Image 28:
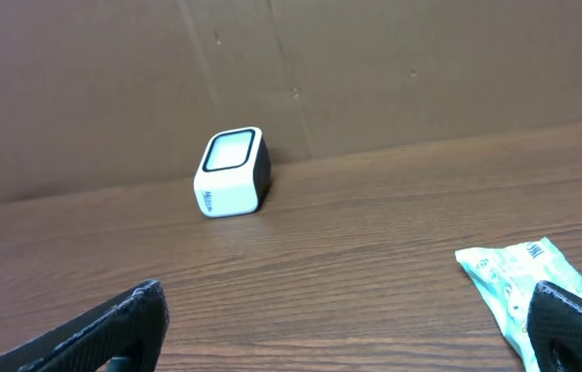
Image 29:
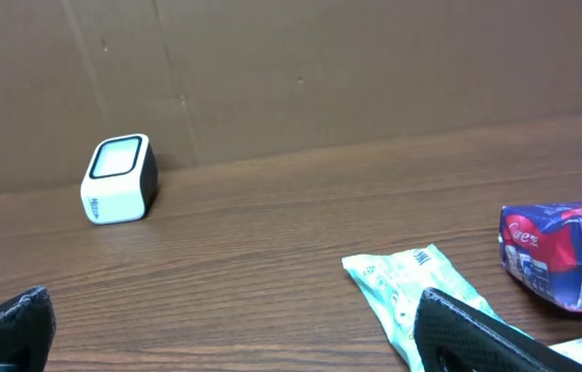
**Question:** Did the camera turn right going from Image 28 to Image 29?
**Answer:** yes

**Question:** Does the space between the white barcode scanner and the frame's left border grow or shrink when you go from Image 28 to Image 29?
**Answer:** shrink

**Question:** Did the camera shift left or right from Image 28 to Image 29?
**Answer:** right

